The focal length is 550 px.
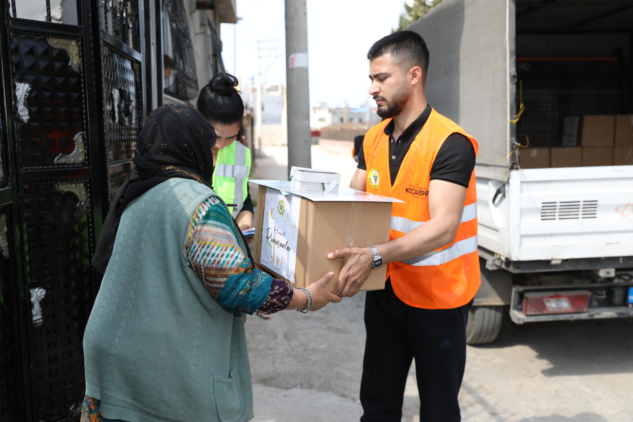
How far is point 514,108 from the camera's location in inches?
139

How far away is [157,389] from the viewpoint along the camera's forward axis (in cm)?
162

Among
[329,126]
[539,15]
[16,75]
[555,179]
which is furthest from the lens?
[329,126]

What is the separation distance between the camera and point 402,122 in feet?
8.13

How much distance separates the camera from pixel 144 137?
166 centimetres

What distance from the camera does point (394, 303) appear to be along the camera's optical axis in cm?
242

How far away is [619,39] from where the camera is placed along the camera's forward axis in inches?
268

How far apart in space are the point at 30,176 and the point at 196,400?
1522 millimetres

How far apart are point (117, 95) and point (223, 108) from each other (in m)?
0.66

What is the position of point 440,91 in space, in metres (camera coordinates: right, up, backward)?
(1.10, 1.06, -4.85)

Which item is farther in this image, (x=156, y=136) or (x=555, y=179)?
(x=555, y=179)

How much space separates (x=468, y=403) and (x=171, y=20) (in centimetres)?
527

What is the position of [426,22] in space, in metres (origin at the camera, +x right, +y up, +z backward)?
(1.06, 1.83, -5.29)

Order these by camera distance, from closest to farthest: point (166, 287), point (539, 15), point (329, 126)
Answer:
1. point (166, 287)
2. point (539, 15)
3. point (329, 126)

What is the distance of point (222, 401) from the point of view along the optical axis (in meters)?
1.65

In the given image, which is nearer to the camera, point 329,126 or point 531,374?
point 531,374

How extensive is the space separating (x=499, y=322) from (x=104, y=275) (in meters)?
3.26

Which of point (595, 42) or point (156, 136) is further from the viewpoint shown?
point (595, 42)

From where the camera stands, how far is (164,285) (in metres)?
1.59

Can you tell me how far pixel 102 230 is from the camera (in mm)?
1791

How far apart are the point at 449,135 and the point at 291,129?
10.5 ft

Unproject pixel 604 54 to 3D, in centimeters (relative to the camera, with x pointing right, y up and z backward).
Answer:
(361, 196, -689)

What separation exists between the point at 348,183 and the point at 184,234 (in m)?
15.0
